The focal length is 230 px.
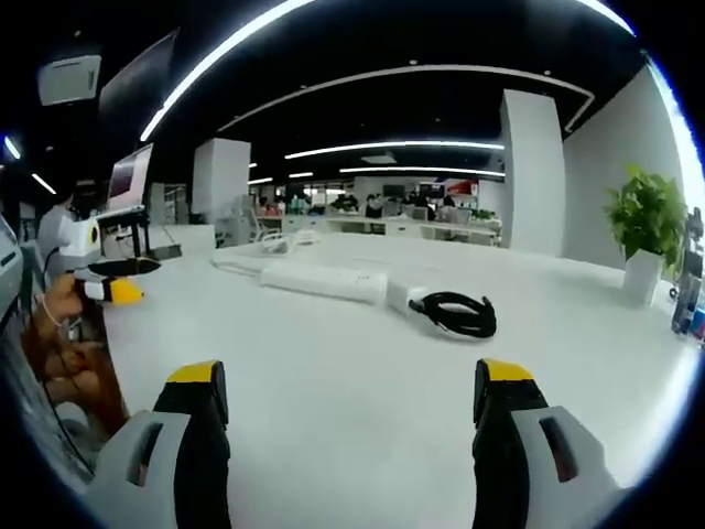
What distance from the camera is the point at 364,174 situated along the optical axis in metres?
5.229

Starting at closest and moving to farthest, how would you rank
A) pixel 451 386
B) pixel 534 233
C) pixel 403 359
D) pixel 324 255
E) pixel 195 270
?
1. pixel 451 386
2. pixel 403 359
3. pixel 195 270
4. pixel 324 255
5. pixel 534 233

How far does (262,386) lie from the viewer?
164mm

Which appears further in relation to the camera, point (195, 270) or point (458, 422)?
point (195, 270)

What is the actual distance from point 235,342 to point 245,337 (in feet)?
0.045

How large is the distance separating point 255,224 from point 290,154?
2.541 m

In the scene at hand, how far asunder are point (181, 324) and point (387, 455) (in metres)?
0.280

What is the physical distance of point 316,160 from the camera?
5164 mm

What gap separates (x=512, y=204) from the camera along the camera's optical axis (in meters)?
2.264

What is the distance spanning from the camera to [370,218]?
9.909ft

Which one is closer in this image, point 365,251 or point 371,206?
point 365,251

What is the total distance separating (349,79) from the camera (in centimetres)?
246.2

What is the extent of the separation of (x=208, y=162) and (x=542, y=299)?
531.0 cm

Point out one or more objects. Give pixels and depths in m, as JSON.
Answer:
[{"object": "white charger", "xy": [399, 294], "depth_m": 0.294}, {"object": "white power strip", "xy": [325, 282], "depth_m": 0.347}]

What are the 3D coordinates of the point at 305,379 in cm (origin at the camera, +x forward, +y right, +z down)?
(17.7, -3.8, 9.7)

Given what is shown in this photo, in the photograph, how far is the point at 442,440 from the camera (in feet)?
0.361

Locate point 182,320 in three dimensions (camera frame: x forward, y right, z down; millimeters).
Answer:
(250, -228, 76)

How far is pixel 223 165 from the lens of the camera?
4020mm
